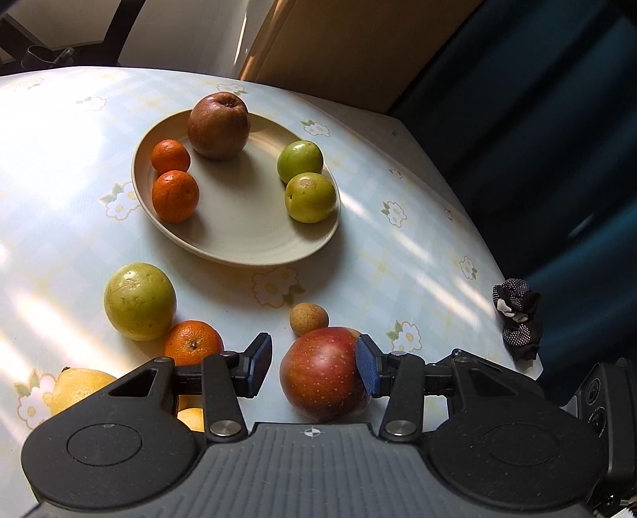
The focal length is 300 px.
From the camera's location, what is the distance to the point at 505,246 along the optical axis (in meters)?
0.457

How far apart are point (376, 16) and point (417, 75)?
0.176 meters

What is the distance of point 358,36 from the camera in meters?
0.356

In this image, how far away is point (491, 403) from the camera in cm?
6.3

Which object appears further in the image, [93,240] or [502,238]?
[502,238]

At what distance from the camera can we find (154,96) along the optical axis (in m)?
0.256

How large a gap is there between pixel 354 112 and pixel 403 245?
279mm

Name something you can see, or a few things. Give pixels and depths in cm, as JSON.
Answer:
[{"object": "tangerine", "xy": [193, 343], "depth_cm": 14.4}, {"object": "beige plate", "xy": [239, 235], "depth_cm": 22.0}, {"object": "red apple", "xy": [323, 375], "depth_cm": 13.3}, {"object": "brown apple", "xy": [219, 126], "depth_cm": 21.0}, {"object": "green fruit", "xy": [139, 301], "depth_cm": 13.1}, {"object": "small brown fruit", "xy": [309, 319], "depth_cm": 19.3}]

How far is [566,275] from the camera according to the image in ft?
1.150

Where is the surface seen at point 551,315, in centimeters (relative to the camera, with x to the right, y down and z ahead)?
(40.3, 7.9, 37.8)

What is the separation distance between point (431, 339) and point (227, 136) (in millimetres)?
262

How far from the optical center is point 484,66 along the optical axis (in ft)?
1.279

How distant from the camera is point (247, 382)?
0.299 feet

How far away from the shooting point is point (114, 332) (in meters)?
0.145

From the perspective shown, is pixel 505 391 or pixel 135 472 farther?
pixel 505 391

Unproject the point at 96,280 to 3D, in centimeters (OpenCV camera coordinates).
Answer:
(-13.9, 0.8, 15.3)

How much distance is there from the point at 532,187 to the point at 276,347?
19.35 inches

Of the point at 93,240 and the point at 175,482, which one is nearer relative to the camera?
the point at 175,482
